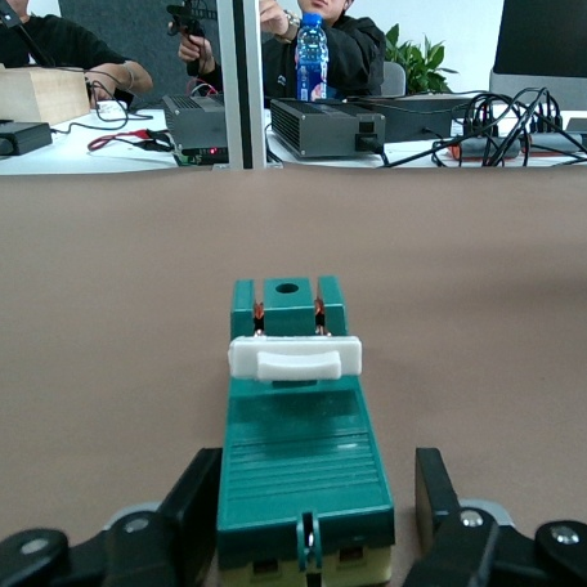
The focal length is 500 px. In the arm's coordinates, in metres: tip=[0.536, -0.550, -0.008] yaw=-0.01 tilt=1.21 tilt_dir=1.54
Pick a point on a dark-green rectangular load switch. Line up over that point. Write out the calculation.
Dark-green rectangular load switch: pixel (300, 452)
Going straight down, the gripper lands at: (321, 472)
Offset right in the picture ~ -0.005 m
Offset up in the picture ~ -0.023 m, after correcting for the viewing angle (in raw pixels, the point is above the landing spot)
Picture right, in the arm's axes = (cos(yaw), sin(yaw)) = (cos(-0.01), sin(-0.01)) = (1.000, -0.010)
Picture up, in the arm's axes = (-sin(yaw), cos(yaw)) = (0.010, 1.000)
Move = offset right * picture right + offset up * picture up = -0.005 * (1.000, -0.010) + (-0.023) * (0.010, 1.000) = (-0.005, -0.023) m
Target = tip + move = (0.536, -0.550) + (-0.005, -0.023) = (0.531, -0.573) m
Distance to move = sqrt((-0.005)**2 + (-0.023)**2) = 0.024 m
Lined up before moving (within 0.02 m)? 0.024 >= 0.02, so no
